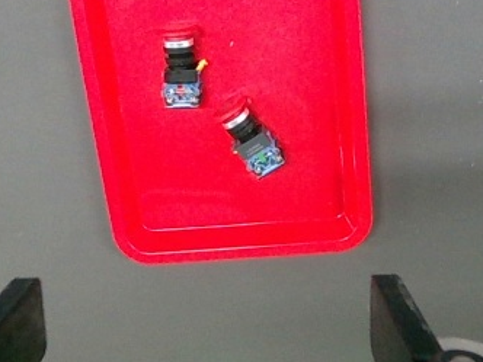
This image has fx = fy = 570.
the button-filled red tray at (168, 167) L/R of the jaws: left
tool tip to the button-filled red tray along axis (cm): 42.2
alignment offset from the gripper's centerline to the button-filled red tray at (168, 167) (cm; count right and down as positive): [-7.0, 4.5]
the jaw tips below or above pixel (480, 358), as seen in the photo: above
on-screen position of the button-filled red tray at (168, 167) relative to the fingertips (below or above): above
